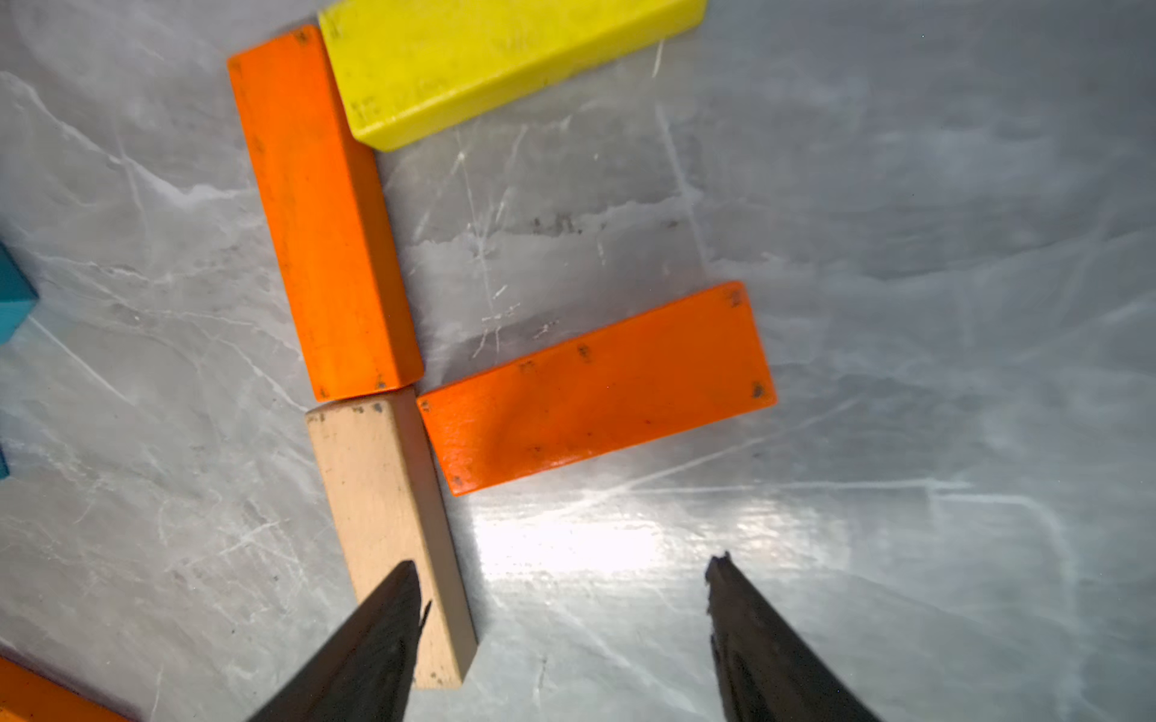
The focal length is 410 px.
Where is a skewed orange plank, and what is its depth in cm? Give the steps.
Pixel: (595, 387)
Opposite edges: (429, 437), (760, 341)
Size in the image = √((760 − 429)² + (437 − 341)²) = 345 px
Real size ≈ 9.0 cm
Depth = focal length × real size / size in the image = 410 × 9.0 / 345 = 10.7 cm
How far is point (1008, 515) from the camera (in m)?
0.104
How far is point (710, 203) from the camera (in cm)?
10.5
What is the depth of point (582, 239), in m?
0.113
